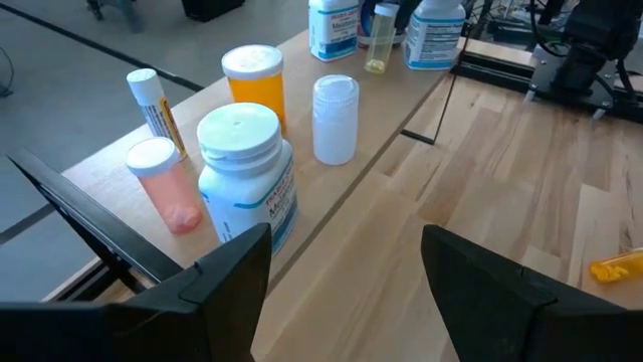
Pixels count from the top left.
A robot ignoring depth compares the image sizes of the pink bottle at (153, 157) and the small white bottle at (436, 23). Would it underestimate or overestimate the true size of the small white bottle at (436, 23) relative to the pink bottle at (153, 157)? Underestimate.
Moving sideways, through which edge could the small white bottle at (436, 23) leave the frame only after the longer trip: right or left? Left.
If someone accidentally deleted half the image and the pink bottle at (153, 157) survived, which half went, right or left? Right.
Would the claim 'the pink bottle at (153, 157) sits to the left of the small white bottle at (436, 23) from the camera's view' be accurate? Yes.
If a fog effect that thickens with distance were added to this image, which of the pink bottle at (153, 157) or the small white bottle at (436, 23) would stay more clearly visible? The pink bottle.
